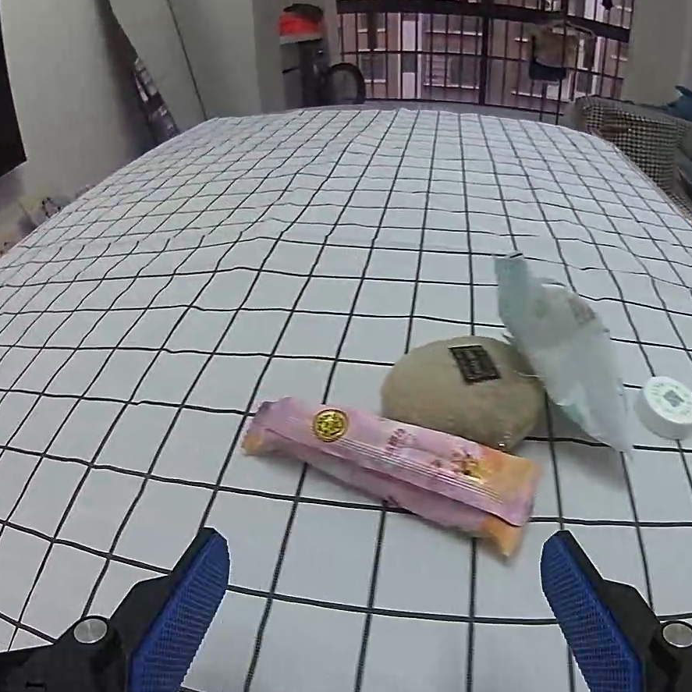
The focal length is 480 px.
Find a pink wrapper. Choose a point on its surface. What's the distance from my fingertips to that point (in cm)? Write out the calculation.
Where the fingertips would meet: at (385, 534), depth ~ 13.1 cm
Pink wrapper: at (470, 487), depth ~ 18.2 cm
Ahead = object depth - fingertip depth = 18.2 - 13.1 = 5.1 cm
Right of the fingertips ~ 3.3 cm
Down from the fingertips ~ -0.5 cm
Total distance = sqrt(ahead**2 + right**2 + down**2) = sqrt(5.1**2 + 3.3**2 + (-0.5)**2) = 6.1 cm
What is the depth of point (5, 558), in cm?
17.3
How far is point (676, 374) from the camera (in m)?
0.265
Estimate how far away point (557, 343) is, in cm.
19.5
